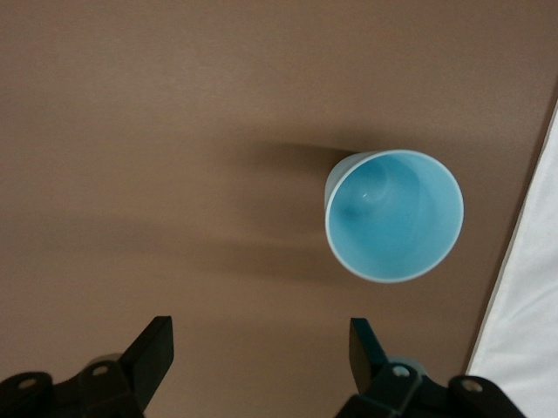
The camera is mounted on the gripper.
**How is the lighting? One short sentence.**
The light is soft and fairly dim, casting shadows to the left of the round object.

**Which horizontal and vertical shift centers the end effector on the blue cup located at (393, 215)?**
Right 9.5cm / up 5.2cm.

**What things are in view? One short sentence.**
A light blue cup on a brown surface, a white area at the right, and two black gripper fingers at the bottom.

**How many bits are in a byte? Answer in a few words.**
Eight bits

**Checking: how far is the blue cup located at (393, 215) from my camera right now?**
25.7cm.

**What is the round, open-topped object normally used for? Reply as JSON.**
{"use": "holding drinks"}

